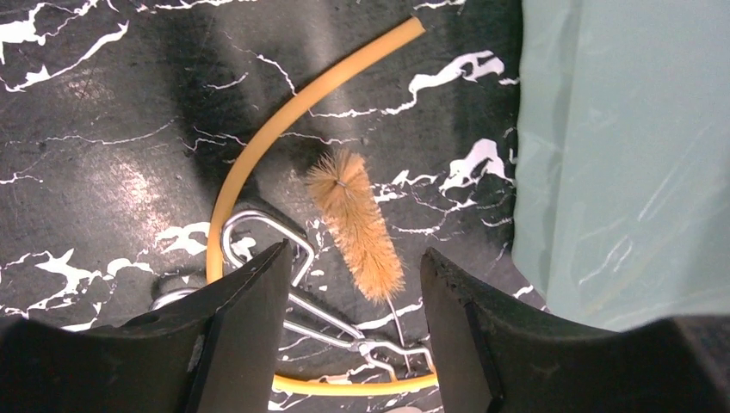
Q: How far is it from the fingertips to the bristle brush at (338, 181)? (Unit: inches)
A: Distance from the fingertips to the bristle brush: 1.6 inches.
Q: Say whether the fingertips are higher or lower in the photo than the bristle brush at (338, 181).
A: In the photo, the fingertips appear lower than the bristle brush at (338, 181).
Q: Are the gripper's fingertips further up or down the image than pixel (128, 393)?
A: In the image, the gripper's fingertips appear further up.
